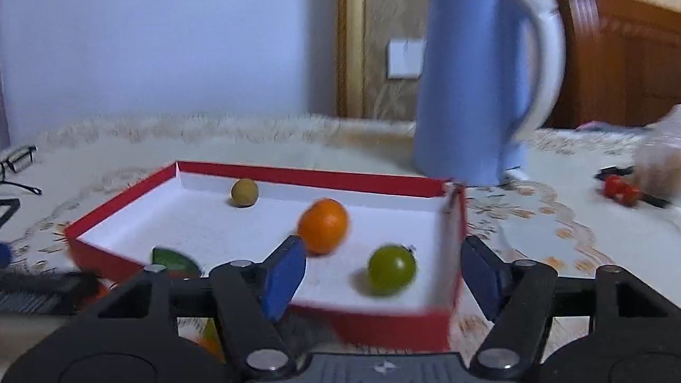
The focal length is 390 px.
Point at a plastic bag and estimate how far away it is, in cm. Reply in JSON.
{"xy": [672, 161], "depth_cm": 35.5}
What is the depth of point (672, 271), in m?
0.264
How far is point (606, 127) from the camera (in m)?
0.974
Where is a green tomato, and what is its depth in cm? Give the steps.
Position in the image: (392, 265)
Endpoints: (368, 276), (415, 261)
Size in the image = √((415 - 368)² + (276 - 261)²) = 49 px
Physical size ≈ 3.4 cm
Distance = focal length × physical size / size in the image = 390 × 3.4 / 49 = 27.1 cm
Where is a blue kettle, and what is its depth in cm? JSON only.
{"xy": [494, 56], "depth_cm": 41.8}
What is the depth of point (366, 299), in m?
0.258
